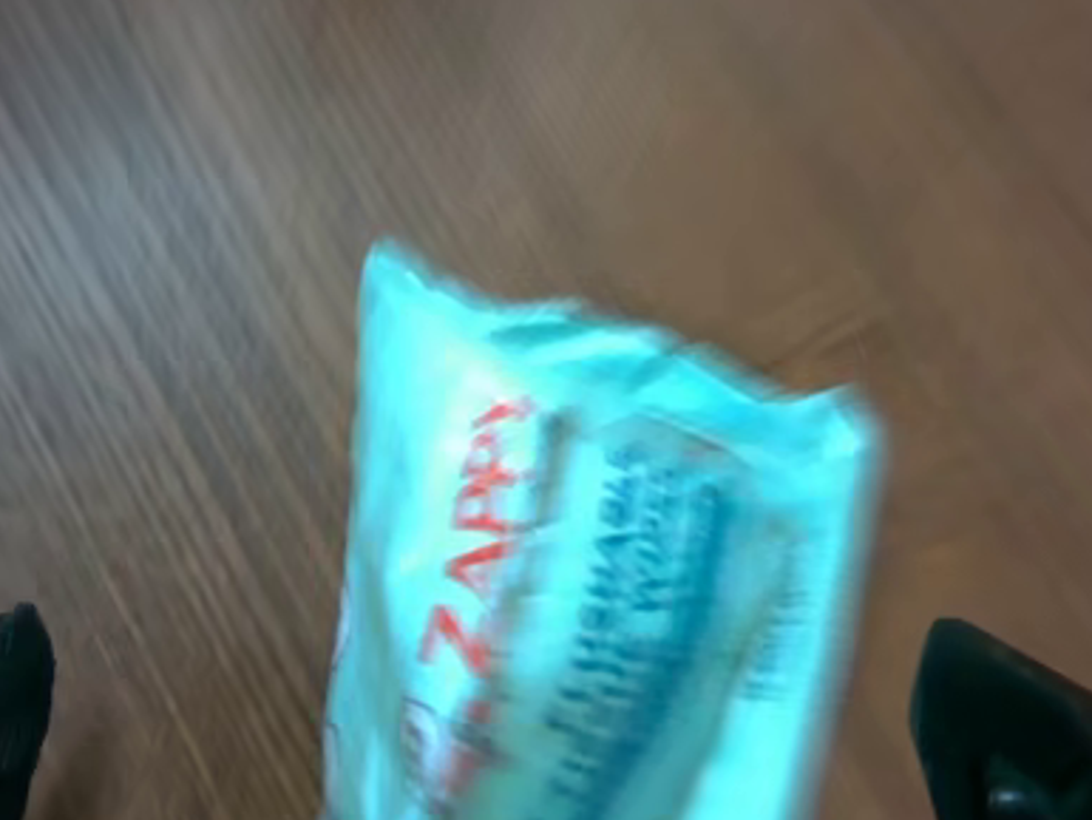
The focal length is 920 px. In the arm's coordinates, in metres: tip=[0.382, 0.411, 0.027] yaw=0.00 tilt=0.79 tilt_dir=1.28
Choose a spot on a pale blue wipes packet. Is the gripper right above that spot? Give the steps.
Pale blue wipes packet: at (614, 500)
Where the gripper would land: (480, 660)
Gap right in the image ~ 0.014 m
Gap up in the image ~ 0.017 m
Image right, in the arm's axes = (cos(yaw), sin(yaw)) = (cos(0.00), sin(0.00)) = (1.000, 0.000)
Image up, in the arm's axes = (-sin(yaw), cos(yaw)) = (0.000, 1.000)
Move = gap right * image right + gap up * image up = 0.014 * (1.000, 0.000) + 0.017 * (0.000, 1.000) = (0.014, 0.017) m
Goal = tip + move = (0.382, 0.411) + (0.014, 0.017) = (0.396, 0.428) m
Length of the move = sqrt(0.014**2 + 0.017**2) = 0.022 m
Lined up (within 0.02 m)? 0.022 >= 0.02, so no
